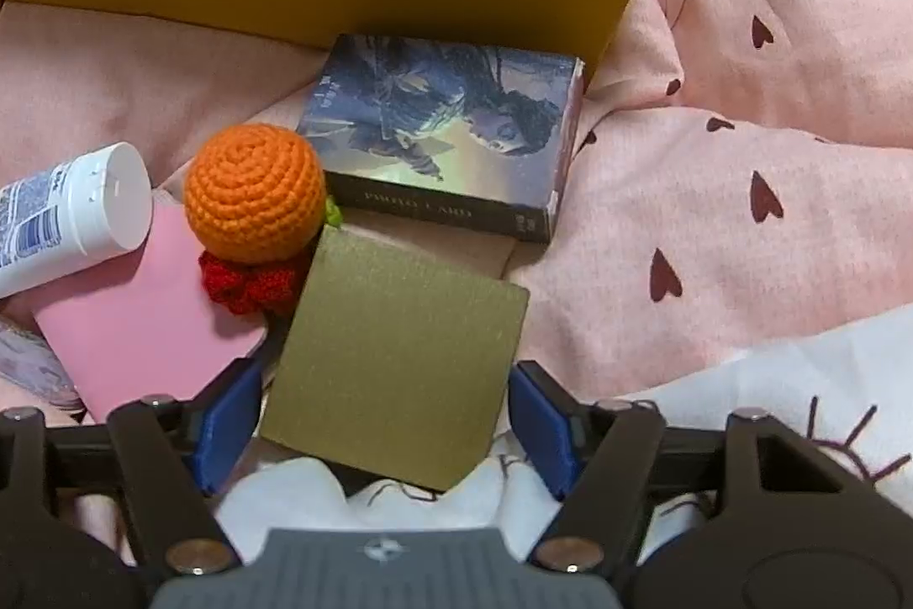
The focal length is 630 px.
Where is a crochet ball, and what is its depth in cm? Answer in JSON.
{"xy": [254, 195], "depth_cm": 17.0}
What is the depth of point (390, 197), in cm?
19.2
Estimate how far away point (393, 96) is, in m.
0.203
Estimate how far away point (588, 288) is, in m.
0.179
